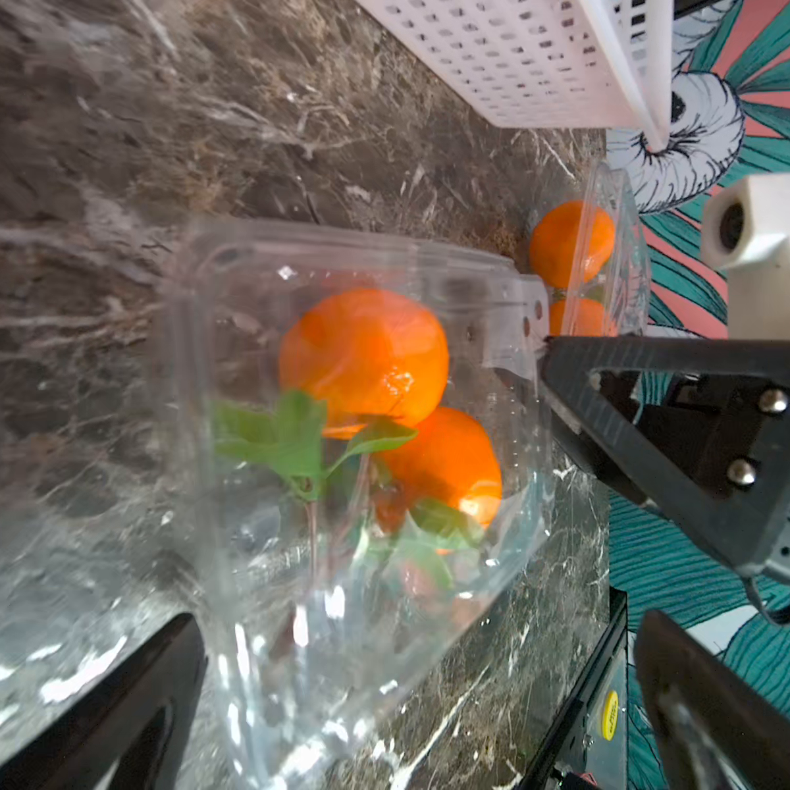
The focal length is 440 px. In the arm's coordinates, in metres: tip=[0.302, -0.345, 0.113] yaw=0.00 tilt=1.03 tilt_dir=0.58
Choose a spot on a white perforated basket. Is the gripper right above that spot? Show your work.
White perforated basket: pixel (551, 64)
Spot straight below the gripper: (191, 547)
Gap right in the image ≈ 0.131 m
Gap up in the image ≈ 0.196 m
Image right, in the arm's axes = (cos(yaw), sin(yaw)) = (cos(0.00), sin(0.00)) = (1.000, 0.000)
Image up, in the arm's axes = (-sin(yaw), cos(yaw)) = (0.000, 1.000)
Move = gap right × image right + gap up × image up = 0.131 × (1.000, 0.000) + 0.196 × (0.000, 1.000) = (0.131, 0.196) m
Target = tip + move = (0.302, -0.345) + (0.131, 0.196) = (0.433, -0.149) m
Length of the move = √(0.131² + 0.196²) = 0.236 m
Lined up (within 0.02 m)? 0.236 ≥ 0.02, so no
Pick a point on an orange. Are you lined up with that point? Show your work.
Orange: pixel (555, 234)
Spot straight below the gripper: (191, 547)
Gap right in the image ≈ 0.250 m
Gap up in the image ≈ 0.159 m
Image right, in the arm's axes = (cos(yaw), sin(yaw)) = (cos(0.00), sin(0.00)) = (1.000, 0.000)
Image up, in the arm's axes = (-sin(yaw), cos(yaw)) = (0.000, 1.000)
Move = gap right × image right + gap up × image up = 0.250 × (1.000, 0.000) + 0.159 × (0.000, 1.000) = (0.250, 0.159) m
Target = tip + move = (0.302, -0.345) + (0.250, 0.159) = (0.552, -0.186) m
Length of the move = √(0.250² + 0.159²) = 0.296 m
Lined up (within 0.02 m)? 0.296 ≥ 0.02, so no
